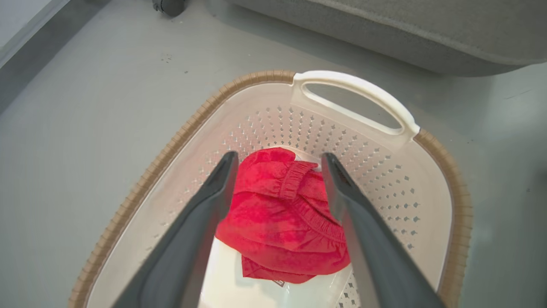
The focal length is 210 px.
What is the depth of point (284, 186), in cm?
23.0
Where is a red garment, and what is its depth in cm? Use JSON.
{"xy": [280, 227], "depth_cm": 23.0}
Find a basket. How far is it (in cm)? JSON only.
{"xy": [263, 114], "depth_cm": 22.5}
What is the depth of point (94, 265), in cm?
14.2
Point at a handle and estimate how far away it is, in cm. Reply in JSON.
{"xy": [342, 80], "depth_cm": 16.2}
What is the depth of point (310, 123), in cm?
23.1
